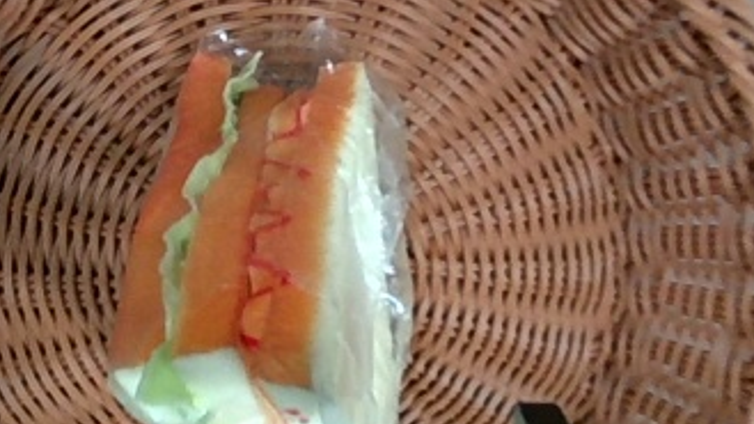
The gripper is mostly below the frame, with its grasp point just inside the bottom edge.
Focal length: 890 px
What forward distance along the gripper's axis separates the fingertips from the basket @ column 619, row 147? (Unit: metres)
0.120 m.

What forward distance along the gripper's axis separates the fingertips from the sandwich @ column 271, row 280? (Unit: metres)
0.014 m.

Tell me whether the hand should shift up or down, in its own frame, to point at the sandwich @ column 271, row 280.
Up.

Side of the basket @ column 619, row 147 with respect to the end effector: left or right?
Right.

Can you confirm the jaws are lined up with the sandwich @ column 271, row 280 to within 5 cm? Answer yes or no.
Yes.

